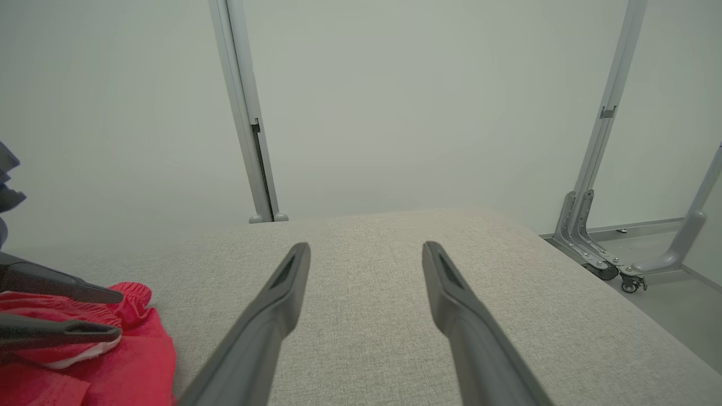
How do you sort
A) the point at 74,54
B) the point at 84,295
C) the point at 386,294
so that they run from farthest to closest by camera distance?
the point at 74,54 > the point at 386,294 > the point at 84,295

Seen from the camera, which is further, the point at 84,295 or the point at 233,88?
the point at 233,88

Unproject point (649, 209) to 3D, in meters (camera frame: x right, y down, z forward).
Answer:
(1.087, -0.068, 1.003)

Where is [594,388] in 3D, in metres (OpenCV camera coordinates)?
(0.178, 0.123, 0.204)

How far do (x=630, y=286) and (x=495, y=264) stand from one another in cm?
79.6

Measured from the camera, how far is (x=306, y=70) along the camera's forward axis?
0.670 meters

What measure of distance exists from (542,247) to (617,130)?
2.524 feet

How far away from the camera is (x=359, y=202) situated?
0.846 m

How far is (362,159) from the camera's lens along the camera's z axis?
2.588ft

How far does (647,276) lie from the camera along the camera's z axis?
0.814m

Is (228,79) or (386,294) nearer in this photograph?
(386,294)

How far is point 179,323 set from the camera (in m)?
0.262

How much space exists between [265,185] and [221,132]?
6.91 inches

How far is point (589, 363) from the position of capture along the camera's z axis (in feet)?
0.733

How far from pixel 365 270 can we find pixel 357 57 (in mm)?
575

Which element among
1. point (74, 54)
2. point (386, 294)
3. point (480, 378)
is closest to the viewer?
point (480, 378)

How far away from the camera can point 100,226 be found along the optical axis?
777mm

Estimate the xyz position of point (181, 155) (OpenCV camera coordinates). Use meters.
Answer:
(-0.471, -0.187, 0.722)

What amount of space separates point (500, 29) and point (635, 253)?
3.021ft

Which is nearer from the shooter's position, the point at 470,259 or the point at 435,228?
the point at 470,259

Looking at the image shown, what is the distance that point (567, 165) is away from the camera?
87.3 centimetres

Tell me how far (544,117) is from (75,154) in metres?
1.275

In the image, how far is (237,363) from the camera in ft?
0.197
